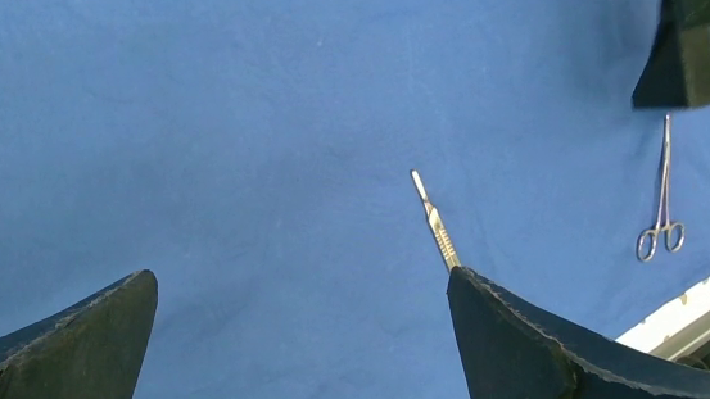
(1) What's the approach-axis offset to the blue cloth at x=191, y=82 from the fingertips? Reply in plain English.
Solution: Approximately 5.5 inches.
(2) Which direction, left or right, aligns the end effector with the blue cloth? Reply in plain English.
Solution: Left.
